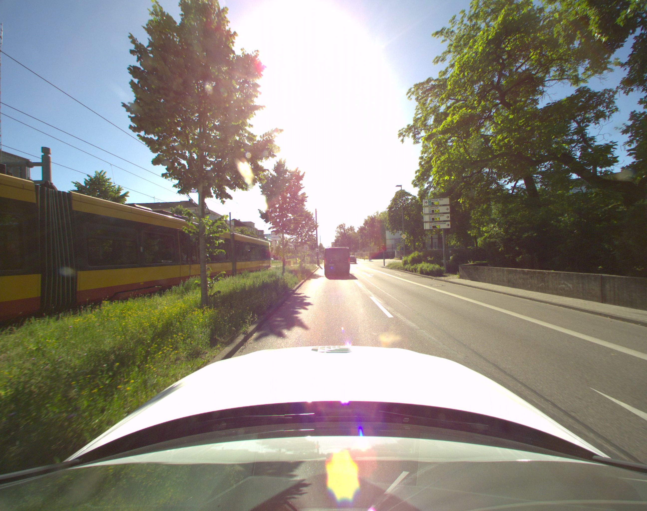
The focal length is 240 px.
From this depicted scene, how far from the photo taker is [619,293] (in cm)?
624

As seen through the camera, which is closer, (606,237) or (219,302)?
(219,302)

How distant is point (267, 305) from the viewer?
20.5 ft

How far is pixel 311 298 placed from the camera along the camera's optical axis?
8.73 metres

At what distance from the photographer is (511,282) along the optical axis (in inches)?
393

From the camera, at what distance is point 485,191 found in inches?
637

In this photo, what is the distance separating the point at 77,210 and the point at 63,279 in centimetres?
184

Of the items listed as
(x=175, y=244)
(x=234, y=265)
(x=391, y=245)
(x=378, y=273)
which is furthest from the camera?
(x=391, y=245)

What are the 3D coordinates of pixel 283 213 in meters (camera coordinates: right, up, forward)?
(-3.04, 2.76, 16.61)

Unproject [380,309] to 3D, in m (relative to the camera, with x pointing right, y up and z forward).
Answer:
(1.42, -1.50, 6.59)

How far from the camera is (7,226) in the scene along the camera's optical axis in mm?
5035

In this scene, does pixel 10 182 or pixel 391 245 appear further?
pixel 391 245

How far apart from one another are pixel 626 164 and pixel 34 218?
15348 millimetres

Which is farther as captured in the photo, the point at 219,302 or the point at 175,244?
the point at 175,244

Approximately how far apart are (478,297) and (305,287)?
7214 mm

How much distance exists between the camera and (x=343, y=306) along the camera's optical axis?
7212 mm

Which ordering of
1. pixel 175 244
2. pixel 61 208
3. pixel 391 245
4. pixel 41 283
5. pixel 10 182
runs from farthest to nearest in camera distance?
pixel 391 245 → pixel 175 244 → pixel 61 208 → pixel 41 283 → pixel 10 182

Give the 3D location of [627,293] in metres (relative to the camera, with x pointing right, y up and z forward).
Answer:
(7.51, -0.97, 6.06)

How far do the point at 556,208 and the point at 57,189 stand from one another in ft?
58.1

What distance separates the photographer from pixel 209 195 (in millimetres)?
6373

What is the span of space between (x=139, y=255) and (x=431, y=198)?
677 inches

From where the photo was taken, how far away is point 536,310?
253 inches

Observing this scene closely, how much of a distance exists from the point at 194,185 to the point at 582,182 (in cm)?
1689
